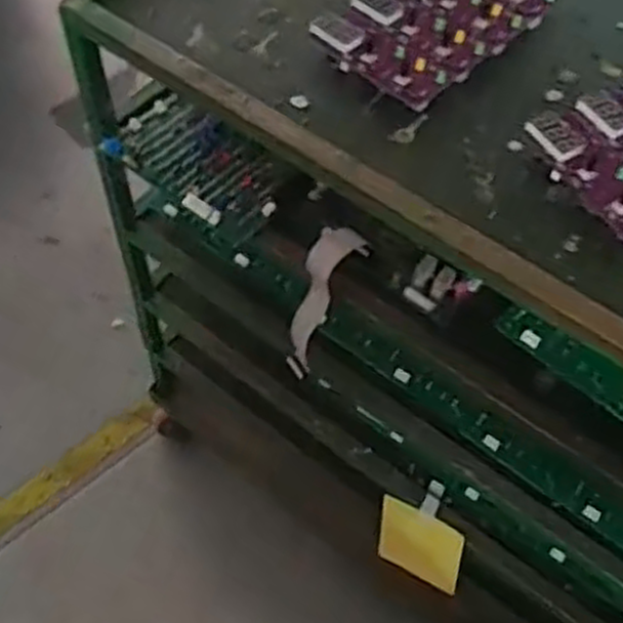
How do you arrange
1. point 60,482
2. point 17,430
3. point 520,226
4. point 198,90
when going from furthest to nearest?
point 17,430 > point 60,482 > point 198,90 > point 520,226

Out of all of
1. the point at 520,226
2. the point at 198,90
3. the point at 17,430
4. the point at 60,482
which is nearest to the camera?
the point at 520,226

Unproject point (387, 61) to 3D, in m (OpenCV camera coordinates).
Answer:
(0.057, -0.188, 0.614)

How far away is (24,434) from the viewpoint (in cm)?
185.0

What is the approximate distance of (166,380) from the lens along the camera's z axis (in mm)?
1191

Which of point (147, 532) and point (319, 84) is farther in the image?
point (147, 532)

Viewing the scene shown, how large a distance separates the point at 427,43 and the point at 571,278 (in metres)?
0.219

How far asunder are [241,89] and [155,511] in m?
0.849

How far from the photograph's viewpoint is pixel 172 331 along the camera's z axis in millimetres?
1119

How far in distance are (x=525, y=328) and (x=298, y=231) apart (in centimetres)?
22.5

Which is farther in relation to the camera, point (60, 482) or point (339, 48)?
point (60, 482)

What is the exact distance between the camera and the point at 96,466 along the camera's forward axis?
128.7 cm

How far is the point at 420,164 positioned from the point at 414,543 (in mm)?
471

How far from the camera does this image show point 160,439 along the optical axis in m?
1.290

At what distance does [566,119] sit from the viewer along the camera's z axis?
1.913ft

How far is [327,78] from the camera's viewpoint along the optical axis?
637 millimetres

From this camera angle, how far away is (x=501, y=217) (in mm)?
559

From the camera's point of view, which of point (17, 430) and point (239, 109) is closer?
point (239, 109)

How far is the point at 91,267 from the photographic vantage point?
1.814 metres

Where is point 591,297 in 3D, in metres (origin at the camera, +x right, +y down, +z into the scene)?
(0.179, -0.009, 0.528)

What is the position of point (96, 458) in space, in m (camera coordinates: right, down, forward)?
(-0.344, 0.236, 1.301)

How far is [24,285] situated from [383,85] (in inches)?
56.42

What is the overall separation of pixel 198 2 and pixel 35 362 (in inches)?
53.14
